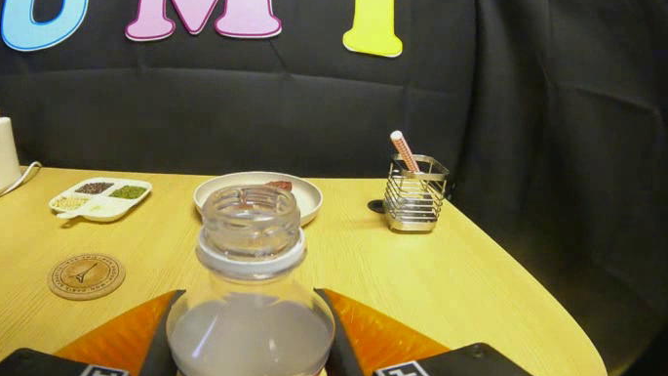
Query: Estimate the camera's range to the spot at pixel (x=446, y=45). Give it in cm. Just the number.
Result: 71.3
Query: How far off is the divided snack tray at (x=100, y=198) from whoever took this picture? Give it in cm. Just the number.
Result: 40.5
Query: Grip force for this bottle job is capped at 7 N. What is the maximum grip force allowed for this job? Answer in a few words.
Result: 7 N
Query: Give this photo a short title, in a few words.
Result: Gripper holding an open bottle
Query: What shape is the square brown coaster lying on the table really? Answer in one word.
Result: Round
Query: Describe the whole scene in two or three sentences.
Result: A gripper with orange fingers holds an open clear bottle over a light wood table. Around it are a sectioned dish of small foods, a plate, a coaster and a metal wire holder. Dark fabric hangs behind the table, with large colourful letters on it.
